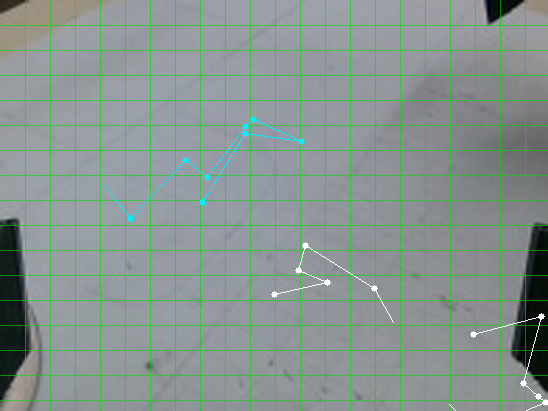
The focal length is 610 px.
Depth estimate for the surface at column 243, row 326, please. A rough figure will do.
0.28 m
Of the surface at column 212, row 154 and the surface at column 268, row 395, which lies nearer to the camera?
the surface at column 268, row 395
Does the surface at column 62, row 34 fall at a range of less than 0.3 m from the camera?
no
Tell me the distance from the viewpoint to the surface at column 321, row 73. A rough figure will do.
0.45 m
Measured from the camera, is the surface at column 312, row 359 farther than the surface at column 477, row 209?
no
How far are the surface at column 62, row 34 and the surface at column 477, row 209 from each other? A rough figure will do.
0.32 m
